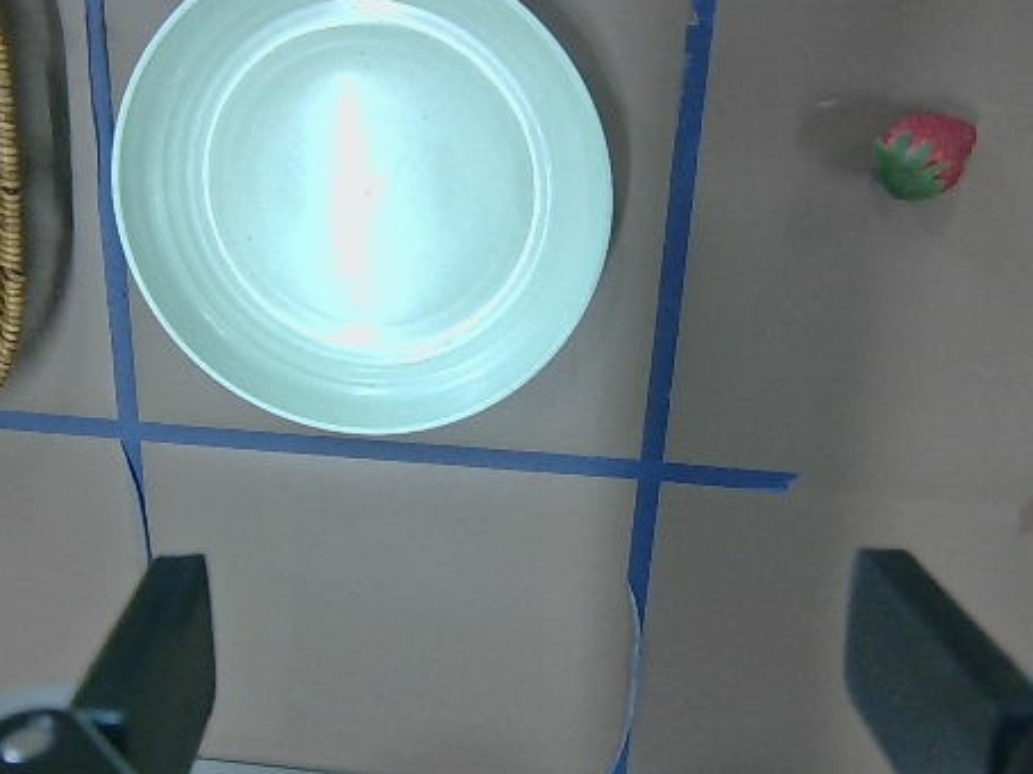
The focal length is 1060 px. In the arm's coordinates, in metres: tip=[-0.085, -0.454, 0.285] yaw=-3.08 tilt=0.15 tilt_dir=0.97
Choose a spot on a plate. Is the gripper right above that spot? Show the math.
Plate: at (359, 164)
Spot straight below the gripper: (560, 194)
Error right in the image ≈ -0.081 m
Error up in the image ≈ 0.011 m
Image right, in the arm's axes = (cos(yaw), sin(yaw)) = (cos(-3.08), sin(-3.08)) = (-0.998, -0.062)
Image up, in the arm's axes = (-sin(yaw), cos(yaw)) = (0.062, -0.998)
Move = error right · image right + error up · image up = -0.081 · (-0.998, -0.062) + 0.011 · (0.062, -0.998) = (0.082, -0.006) m
New position = tip + move = (-0.085, -0.454) + (0.082, -0.006) = (-0.003, -0.460) m
Length of the move = √(0.082² + (-0.006)²) = 0.082 m
Lined up (within 0.02 m)? 0.082 ≥ 0.02, so no
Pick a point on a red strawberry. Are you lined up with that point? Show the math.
Red strawberry: at (925, 150)
Spot straight below the gripper: (560, 194)
Error right in the image ≈ 0.129 m
Error up in the image ≈ 0.020 m
Image right, in the arm's axes = (cos(yaw), sin(yaw)) = (cos(-3.08), sin(-3.08)) = (-0.998, -0.062)
Image up, in the arm's axes = (-sin(yaw), cos(yaw)) = (0.062, -0.998)
Move = error right · image right + error up · image up = 0.129 · (-0.998, -0.062) + 0.020 · (0.062, -0.998) = (-0.128, -0.028) m
New position = tip + move = (-0.085, -0.454) + (-0.128, -0.028) = (-0.213, -0.482) m
Length of the move = √((-0.128)² + (-0.028)²) = 0.131 m
Lined up (within 0.02 m)? 0.131 ≥ 0.02, so no
